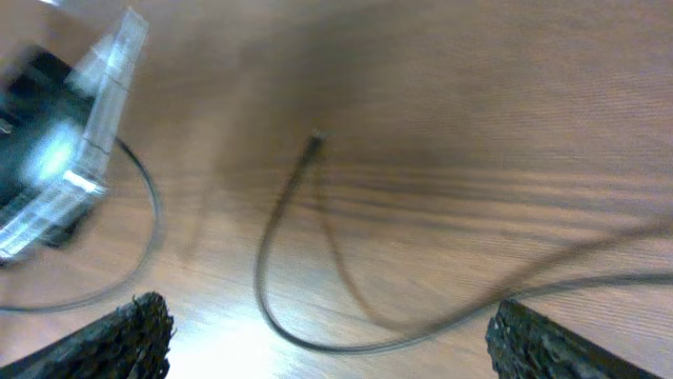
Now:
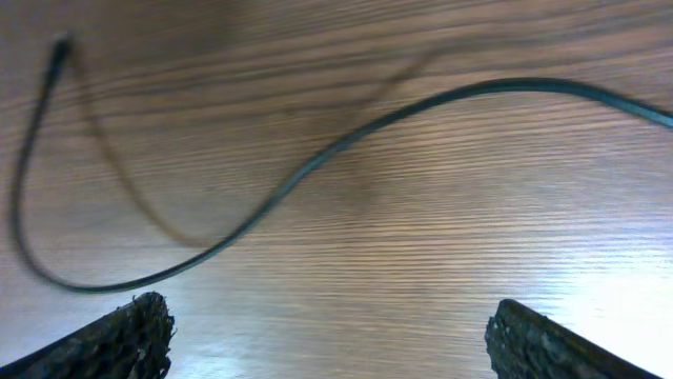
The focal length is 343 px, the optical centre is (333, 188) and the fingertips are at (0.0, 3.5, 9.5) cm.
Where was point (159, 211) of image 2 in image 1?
[360, 286]
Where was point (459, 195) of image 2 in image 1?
out of view
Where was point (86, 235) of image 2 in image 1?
[293, 287]
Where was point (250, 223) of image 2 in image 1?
[447, 326]
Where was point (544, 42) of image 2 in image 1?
out of view
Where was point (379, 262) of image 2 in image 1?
out of view
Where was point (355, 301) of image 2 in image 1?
out of view
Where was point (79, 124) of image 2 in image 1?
[311, 199]
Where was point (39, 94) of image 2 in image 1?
[289, 170]
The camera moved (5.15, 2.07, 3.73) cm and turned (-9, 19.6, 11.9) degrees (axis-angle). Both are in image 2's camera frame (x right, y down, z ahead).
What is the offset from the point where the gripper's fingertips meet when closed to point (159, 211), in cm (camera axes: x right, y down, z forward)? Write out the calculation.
In image 1: (360, 286)
Lens distortion: small
Corrected for the turn = (360, 286) rotated by (9, -19.6, -11.9) degrees = (256, 236)
Parallax in x = 256 - 159 = 97 px
Pixels from centre = 256 - 333 = -77 px
Depth = (focal length * move right - pixels from centre * move ahead) / parallax = (343 * 5.15 - (-77) * 3.73) / 97 = (1766.45 - (-287.21)) / 97 = 2053.66 / 97 = 21.2 cm
Right of the camera = (x - centre x) * depth / focal length = (159 - 333) * 21.2 / 343 = -10.8 cm
Down from the camera = (y - centre y) * depth / focal length = (211 - 188) * 21.2 / 343 = 1.4 cm
From the fingertips = (right, down, depth) - fingertips = (-10.8, 1.4, 21.2) - (0.0, 3.5, 9.5) = (-10.8, -2.1, 11.7) cm
Between the fingers? no
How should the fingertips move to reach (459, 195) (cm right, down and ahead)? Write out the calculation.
In image 1: out of view, so can't triangulate
Estimated depth ~ 15.9 cm
Right of the camera = (x - centre x) * depth / focal length = (459 - 333) * 15.9 / 343 = 5.8 cm
Down from the camera = (y - centre y) * depth / focal length = (195 - 188) * 15.9 / 343 = 0.3 cm
From the fingertips = (right, down, depth) - fingertips = (5.8, 0.3, 15.9) - (0.0, 3.5, 9.5) = (5.8, -3.2, 6.4) cm
Between the fingers? no
